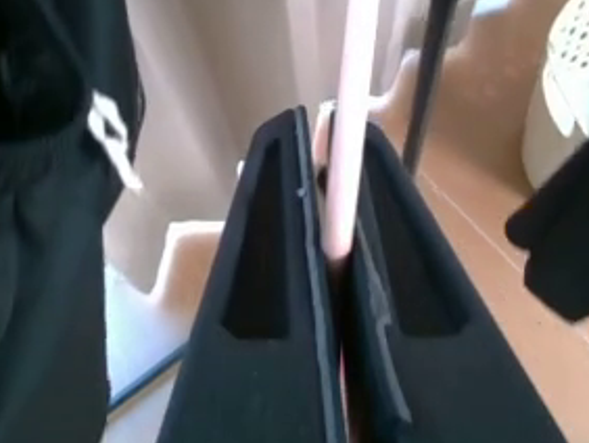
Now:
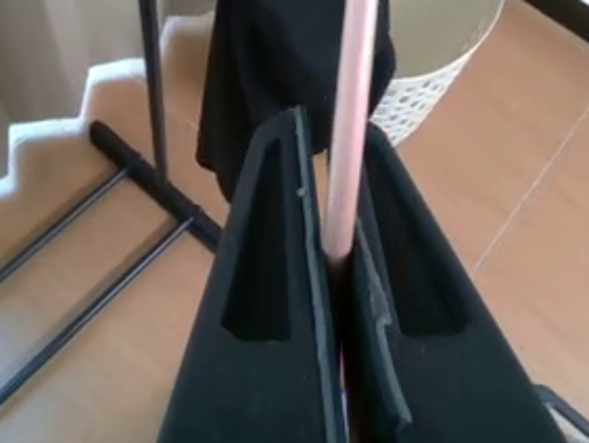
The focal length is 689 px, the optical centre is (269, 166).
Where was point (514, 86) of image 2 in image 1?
out of view
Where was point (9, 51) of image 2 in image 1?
[249, 99]
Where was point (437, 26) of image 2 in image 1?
out of view
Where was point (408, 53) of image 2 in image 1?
out of view
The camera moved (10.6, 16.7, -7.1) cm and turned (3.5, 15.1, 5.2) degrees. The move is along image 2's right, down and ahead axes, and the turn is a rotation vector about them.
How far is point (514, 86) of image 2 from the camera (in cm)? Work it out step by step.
Same point in image 1: out of view, so can't triangulate
Depth ≈ 151.6 cm
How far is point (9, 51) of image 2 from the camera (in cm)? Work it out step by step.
Same point in image 1: (249, 99)
Lens distortion: small
Without the rotation = (249, 99) rotated by (-3.5, -15.1, -5.2) degrees = (58, 150)
Disparity in y = 150 − 51 = 99 px
Pixels from centre = 150 − 166 = -16 px
Depth = (focal length × move down − pixels from centre × move ahead) / disparity = (689 × 16.7 − (-16) × (-7.1)) / 99 = (11506.3 − 113.6) / 99 = 11392.7 / 99 = 115.1 cm
